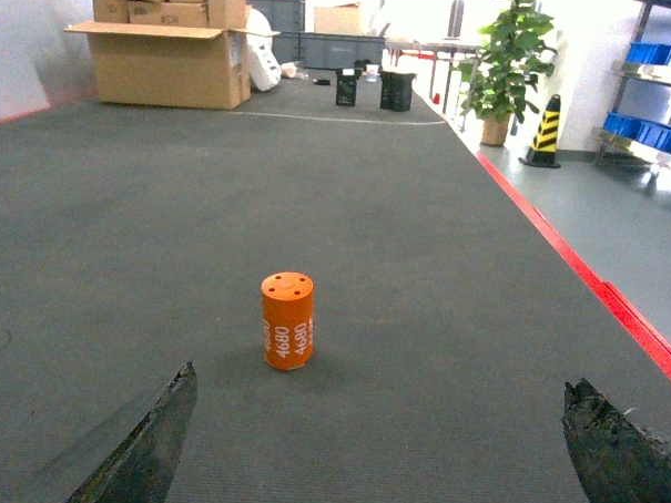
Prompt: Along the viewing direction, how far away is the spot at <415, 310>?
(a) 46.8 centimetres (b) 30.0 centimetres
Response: a

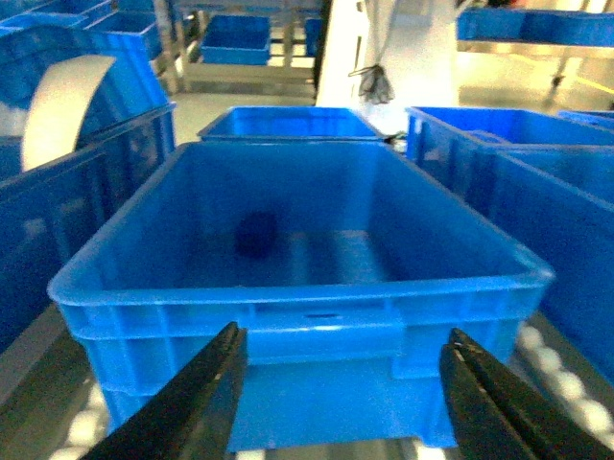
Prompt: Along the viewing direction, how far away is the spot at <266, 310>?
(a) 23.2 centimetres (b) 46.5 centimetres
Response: a

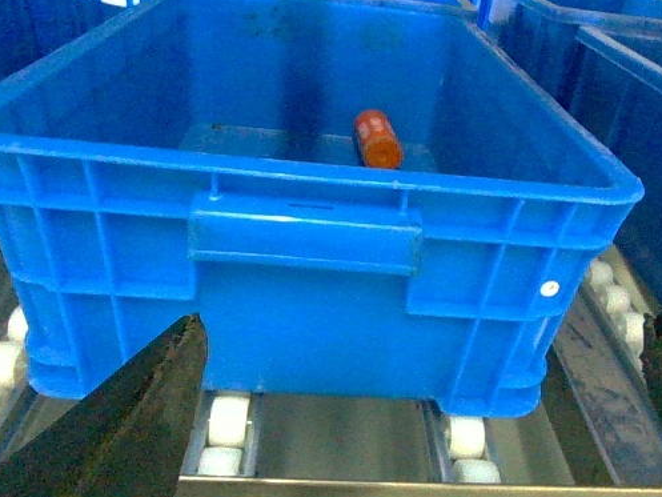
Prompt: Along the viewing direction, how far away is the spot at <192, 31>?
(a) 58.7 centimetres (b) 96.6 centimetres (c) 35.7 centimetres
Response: a

